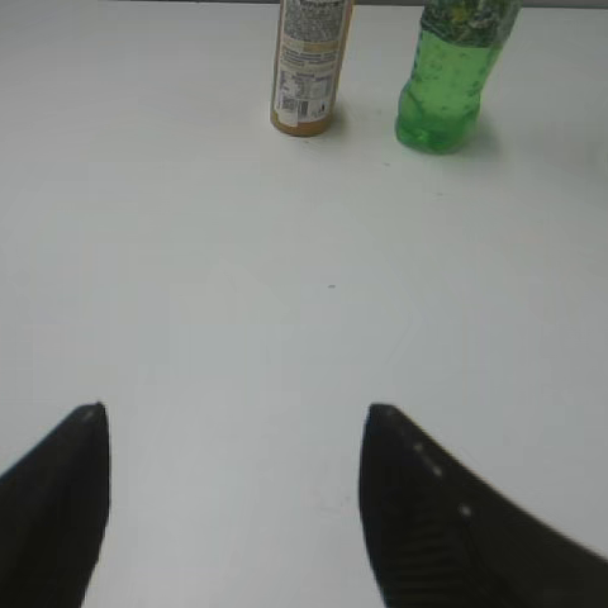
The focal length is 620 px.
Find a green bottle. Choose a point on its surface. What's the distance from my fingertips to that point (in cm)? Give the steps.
Where the fingertips would meet: at (234, 453), depth ≈ 12.0 cm
Green bottle: at (445, 77), depth ≈ 45.2 cm
Ahead = object depth − fingertip depth = 45.2 − 12.0 = 33.2 cm
Right of the fingertips ≈ 15.8 cm
Down from the fingertips ≈ -18.2 cm
Distance = √(ahead² + right² + down²) = √(33.2² + 15.8² + (-18.2)²) = 41.0 cm
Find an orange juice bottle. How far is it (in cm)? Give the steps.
Position in the image: (308, 70)
Edges: (274, 62), (340, 70)
Span in the image = √((340 − 274)² + (70 − 62)²) = 66 px
Real span ≈ 5.1 cm
Depth = focal length × real span ÷ span in the image = 620 × 5.1 ÷ 66 = 47.9 cm
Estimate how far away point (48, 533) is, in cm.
8.4
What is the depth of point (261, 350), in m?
0.391
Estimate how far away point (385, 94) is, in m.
0.553
